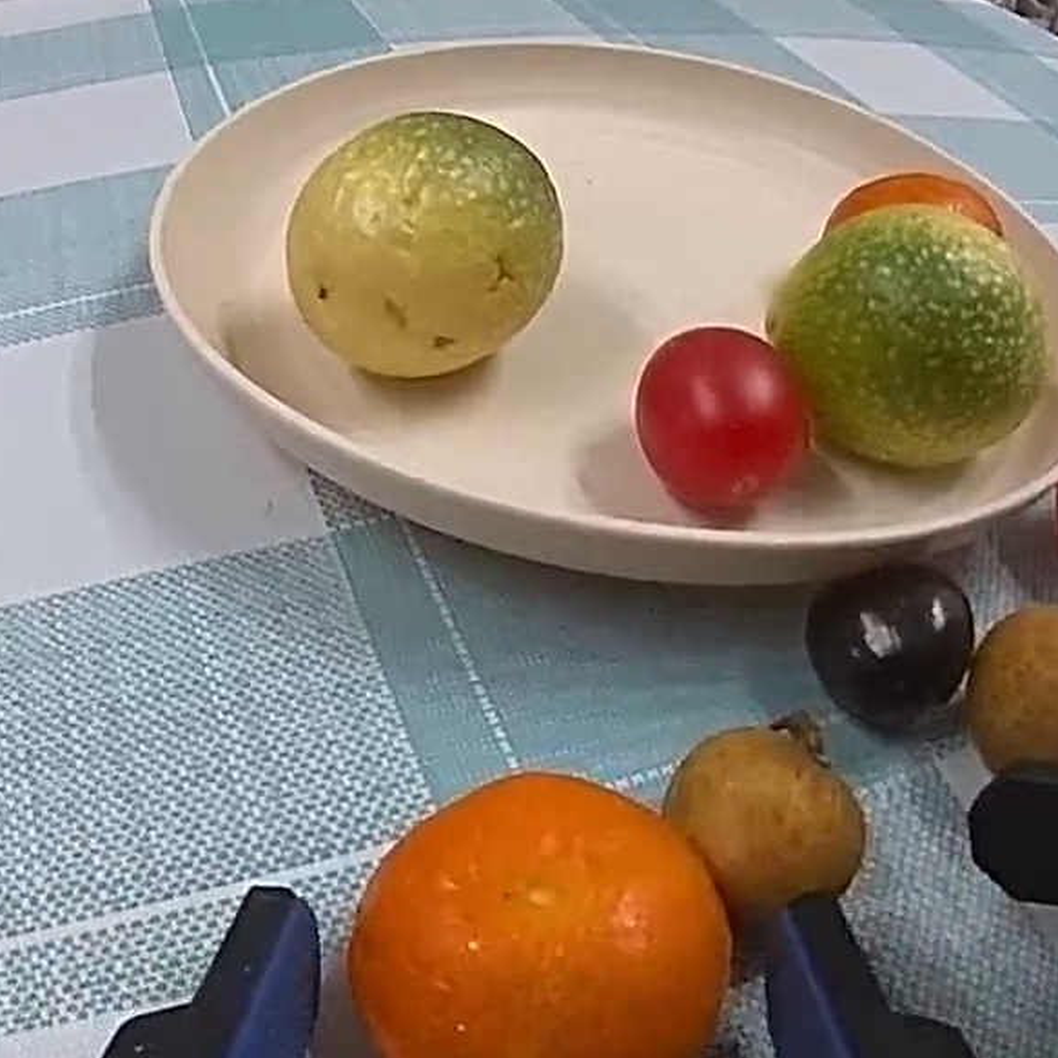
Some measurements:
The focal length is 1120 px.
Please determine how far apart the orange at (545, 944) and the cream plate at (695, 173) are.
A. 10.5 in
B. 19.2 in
A
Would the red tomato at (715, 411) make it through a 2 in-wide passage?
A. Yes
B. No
A
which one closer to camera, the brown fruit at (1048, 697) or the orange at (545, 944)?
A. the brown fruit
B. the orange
B
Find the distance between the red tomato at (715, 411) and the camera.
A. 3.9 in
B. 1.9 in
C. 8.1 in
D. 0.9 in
C
